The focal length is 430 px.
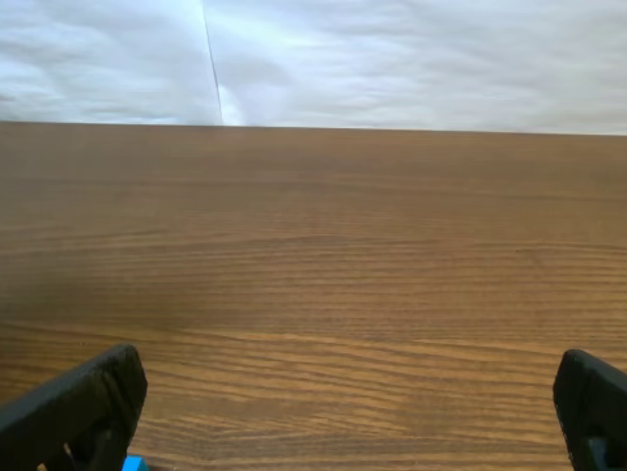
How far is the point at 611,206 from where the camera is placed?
0.430 metres

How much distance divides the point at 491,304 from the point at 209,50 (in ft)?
1.585

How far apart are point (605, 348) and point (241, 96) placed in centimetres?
53.2

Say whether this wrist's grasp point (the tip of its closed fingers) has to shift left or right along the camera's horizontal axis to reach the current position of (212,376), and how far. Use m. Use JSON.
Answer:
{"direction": "left", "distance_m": 0.075}

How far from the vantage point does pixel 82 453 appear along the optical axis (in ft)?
0.286

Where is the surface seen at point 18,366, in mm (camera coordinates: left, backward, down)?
(202, -308, 90)

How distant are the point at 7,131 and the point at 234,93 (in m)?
0.342

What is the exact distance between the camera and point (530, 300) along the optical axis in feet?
1.080

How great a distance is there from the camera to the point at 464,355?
290mm

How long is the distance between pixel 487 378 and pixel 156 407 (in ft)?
0.703

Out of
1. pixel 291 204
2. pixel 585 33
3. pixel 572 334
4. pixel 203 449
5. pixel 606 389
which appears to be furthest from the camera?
pixel 585 33

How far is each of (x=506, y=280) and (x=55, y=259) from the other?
401mm

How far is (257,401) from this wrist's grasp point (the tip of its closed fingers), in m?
0.194

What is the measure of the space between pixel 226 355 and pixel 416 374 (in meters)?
0.132

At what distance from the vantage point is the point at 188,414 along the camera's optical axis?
269mm

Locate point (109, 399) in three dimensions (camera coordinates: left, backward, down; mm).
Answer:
(40, -88, 33)

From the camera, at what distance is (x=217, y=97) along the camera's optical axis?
624mm

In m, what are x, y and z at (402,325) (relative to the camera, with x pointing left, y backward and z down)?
(-0.067, -0.316, 0.067)

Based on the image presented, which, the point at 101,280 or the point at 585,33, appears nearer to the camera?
the point at 101,280

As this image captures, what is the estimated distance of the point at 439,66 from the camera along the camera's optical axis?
0.553 m

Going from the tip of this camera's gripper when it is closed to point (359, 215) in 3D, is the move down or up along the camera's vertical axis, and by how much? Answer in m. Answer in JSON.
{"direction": "up", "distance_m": 0.052}

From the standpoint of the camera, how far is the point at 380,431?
0.824 feet

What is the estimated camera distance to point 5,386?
0.295 m

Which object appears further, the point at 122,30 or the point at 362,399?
the point at 122,30

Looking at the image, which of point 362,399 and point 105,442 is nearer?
point 105,442

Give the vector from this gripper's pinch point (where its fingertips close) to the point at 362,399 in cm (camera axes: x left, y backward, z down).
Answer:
(-2.3, -17.0, 7.3)

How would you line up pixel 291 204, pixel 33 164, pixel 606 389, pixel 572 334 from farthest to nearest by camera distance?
pixel 33 164
pixel 291 204
pixel 572 334
pixel 606 389
